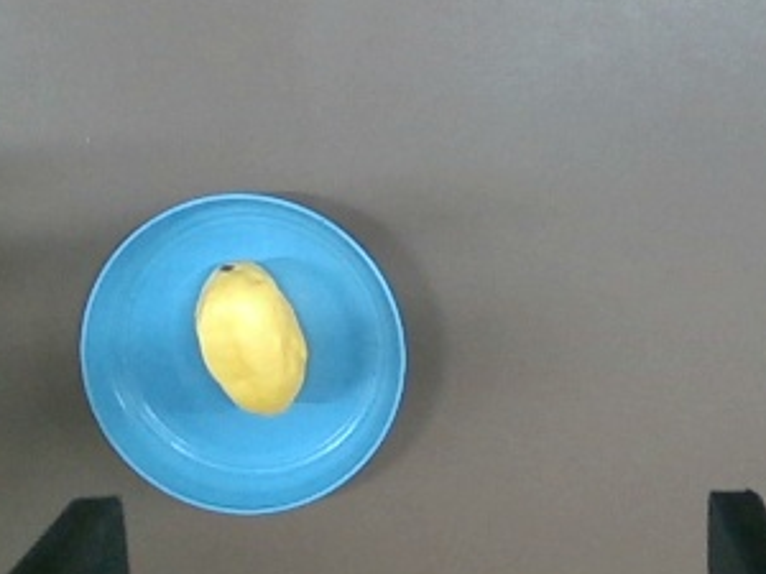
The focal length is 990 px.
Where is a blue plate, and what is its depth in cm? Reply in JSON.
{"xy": [353, 414], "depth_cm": 60.3}
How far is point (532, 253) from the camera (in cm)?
60.6
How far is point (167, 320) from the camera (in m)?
0.605
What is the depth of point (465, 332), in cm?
61.0
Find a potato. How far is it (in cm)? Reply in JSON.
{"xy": [251, 340], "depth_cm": 54.6}
